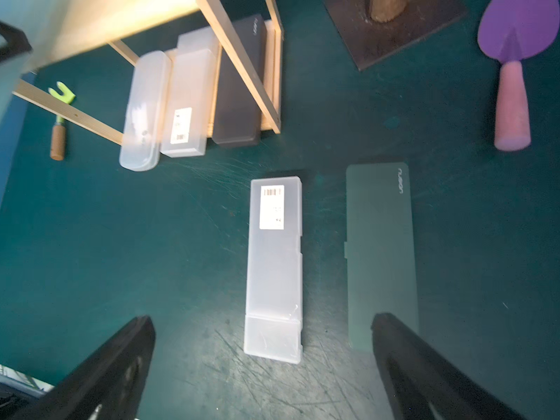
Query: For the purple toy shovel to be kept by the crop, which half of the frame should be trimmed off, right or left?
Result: Left
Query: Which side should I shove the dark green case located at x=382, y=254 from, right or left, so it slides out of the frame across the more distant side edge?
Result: Right
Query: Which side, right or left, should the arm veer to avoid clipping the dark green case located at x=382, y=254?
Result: Left
